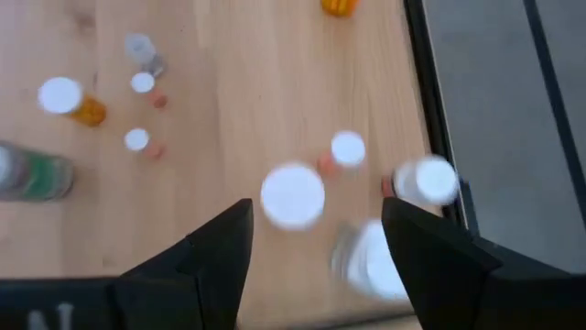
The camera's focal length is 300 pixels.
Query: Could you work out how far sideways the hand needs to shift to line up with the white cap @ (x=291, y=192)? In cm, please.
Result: Left: 1.1 centimetres.
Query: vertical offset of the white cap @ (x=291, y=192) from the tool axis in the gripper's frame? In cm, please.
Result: Down: 3.5 centimetres.
